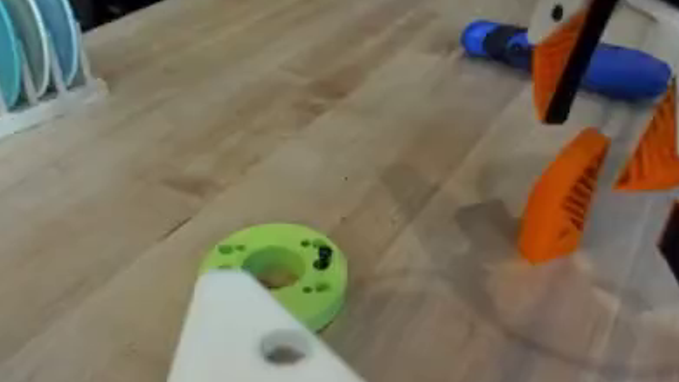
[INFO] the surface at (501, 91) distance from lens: 24.3in
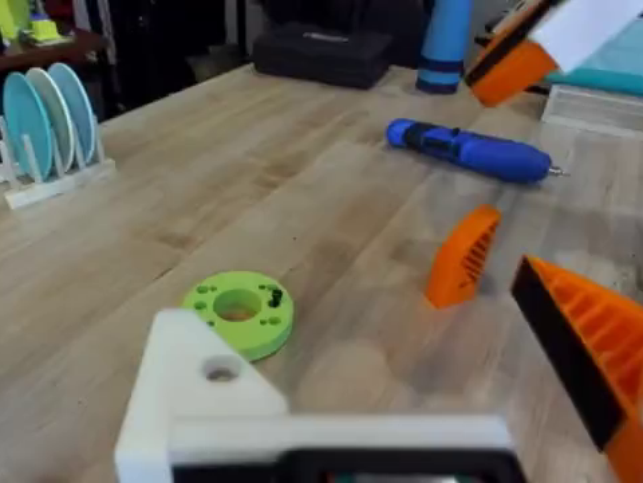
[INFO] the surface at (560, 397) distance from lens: 14.3in
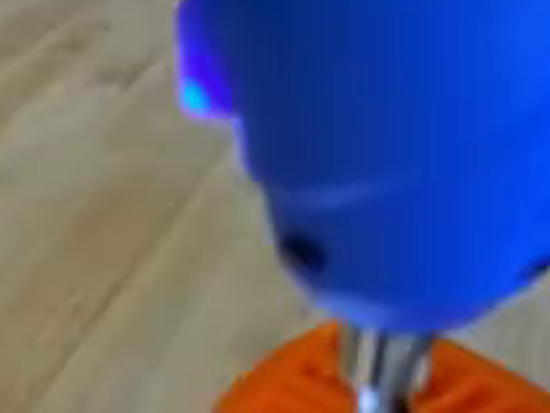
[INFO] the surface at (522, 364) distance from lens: 19.0in
